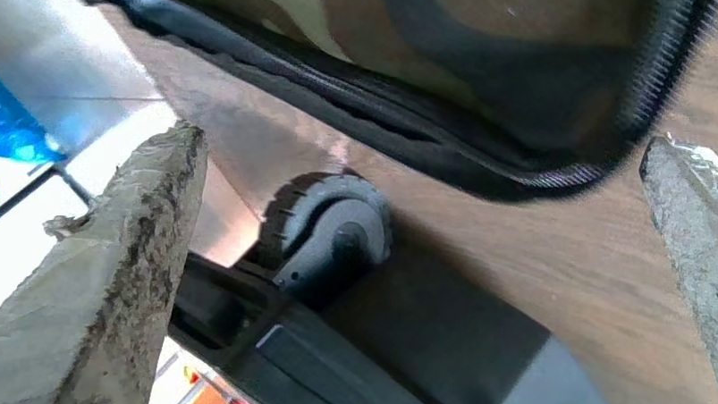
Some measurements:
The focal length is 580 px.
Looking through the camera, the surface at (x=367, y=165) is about 606 millimetres away.
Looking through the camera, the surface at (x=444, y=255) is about 636 millimetres away.
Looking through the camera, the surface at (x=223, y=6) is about 239 millimetres away.
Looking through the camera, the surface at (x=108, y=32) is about 810 millimetres away.
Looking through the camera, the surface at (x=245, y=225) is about 1056 millimetres away.
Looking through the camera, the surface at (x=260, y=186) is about 872 millimetres away.
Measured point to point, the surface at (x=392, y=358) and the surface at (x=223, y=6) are 328 millimetres apart.
